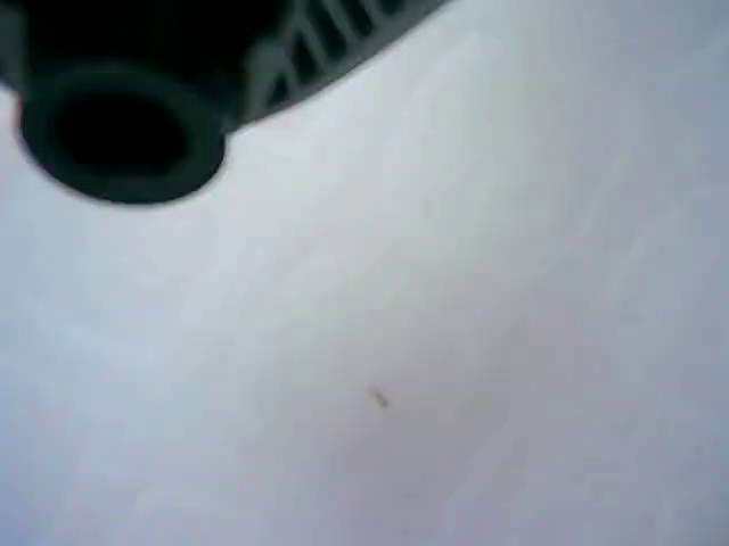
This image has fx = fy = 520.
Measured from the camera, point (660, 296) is 0.18 metres away.
